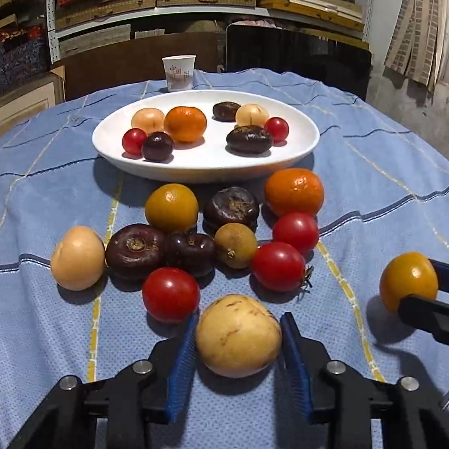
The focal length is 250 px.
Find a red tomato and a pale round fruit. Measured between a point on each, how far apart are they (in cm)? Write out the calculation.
Red tomato: pixel (170, 293), depth ≈ 12.2 cm
Pale round fruit: pixel (78, 256), depth ≈ 12.8 cm
Gap across the image ≈ 6.3 cm
Depth gap = 12.8 − 12.2 = 0.6 cm
Distance = √(gap across the image² + depth gap²) = √(6.3² + 0.6²) = 6.3 cm
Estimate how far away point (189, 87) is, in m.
0.459
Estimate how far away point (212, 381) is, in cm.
11.7
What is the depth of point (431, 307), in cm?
9.6
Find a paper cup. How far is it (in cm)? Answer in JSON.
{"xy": [179, 67], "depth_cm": 40.5}
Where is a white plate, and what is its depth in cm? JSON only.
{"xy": [220, 167], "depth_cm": 17.4}
